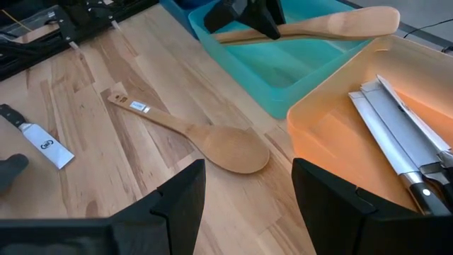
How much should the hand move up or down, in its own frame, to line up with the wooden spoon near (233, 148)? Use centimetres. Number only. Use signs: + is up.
-7.5
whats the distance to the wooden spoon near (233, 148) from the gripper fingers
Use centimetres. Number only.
19.3
